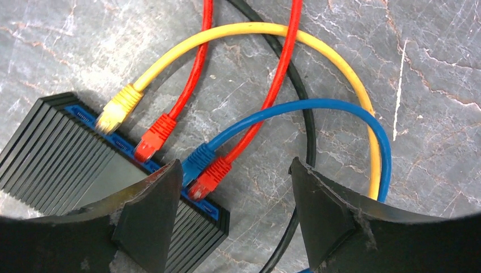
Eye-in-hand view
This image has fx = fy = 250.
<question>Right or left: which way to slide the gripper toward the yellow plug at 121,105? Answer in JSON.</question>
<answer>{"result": "left"}</answer>
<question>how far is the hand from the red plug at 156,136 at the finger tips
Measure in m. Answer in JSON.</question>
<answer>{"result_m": 0.054}</answer>
